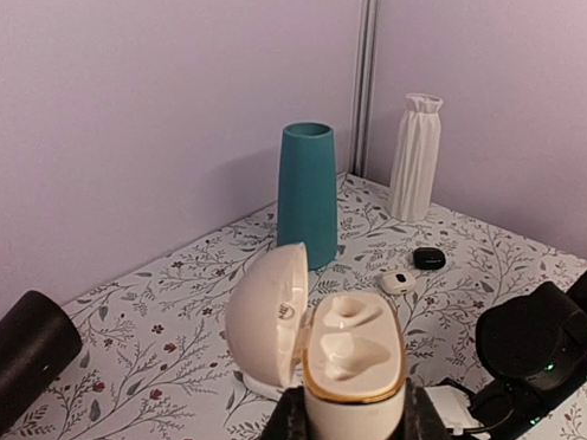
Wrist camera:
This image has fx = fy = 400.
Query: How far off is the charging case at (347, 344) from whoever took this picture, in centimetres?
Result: Around 8.1 centimetres.
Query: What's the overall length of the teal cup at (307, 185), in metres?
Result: Somewhere around 0.196 metres.
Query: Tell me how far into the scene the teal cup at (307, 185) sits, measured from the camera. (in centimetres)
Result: I'd estimate 56.0 centimetres.
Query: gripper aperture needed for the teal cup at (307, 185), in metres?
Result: Just about 0.085 metres.
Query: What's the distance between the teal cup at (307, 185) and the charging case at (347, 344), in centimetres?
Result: That's roughly 48.6 centimetres.
